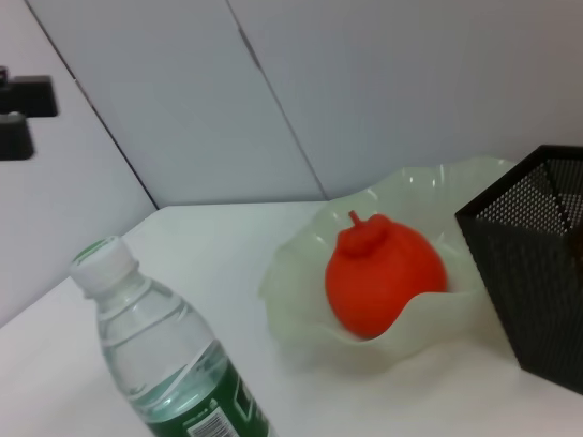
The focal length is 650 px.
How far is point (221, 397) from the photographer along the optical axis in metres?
0.364

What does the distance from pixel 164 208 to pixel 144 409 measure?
2.274 ft

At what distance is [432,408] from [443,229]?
0.188 m

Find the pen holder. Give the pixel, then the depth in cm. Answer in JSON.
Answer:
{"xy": [561, 272], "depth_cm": 29.9}

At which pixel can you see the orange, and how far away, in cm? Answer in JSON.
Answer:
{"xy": [384, 272], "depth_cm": 45.3}

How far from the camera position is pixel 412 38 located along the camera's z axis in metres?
0.557

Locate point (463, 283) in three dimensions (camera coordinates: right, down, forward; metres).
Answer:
(0.127, 0.048, 0.479)

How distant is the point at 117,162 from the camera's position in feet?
3.350

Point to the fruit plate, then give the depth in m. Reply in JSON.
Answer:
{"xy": [293, 316], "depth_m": 0.478}

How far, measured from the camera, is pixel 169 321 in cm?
35.5

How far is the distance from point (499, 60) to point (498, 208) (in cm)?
21.2

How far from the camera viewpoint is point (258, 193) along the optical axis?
850 mm

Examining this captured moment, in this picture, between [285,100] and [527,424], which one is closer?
[527,424]

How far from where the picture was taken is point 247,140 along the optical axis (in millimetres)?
796

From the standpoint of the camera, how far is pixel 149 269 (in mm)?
821

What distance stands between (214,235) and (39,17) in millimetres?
421

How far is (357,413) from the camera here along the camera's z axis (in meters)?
0.415

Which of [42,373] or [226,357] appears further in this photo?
[42,373]

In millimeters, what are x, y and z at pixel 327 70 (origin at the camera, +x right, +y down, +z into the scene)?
(35, -146, 639)

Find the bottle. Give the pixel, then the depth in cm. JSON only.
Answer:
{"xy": [180, 391], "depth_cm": 35.1}

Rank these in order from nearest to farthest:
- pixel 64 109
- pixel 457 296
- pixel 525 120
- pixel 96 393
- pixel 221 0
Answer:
pixel 457 296, pixel 525 120, pixel 96 393, pixel 221 0, pixel 64 109
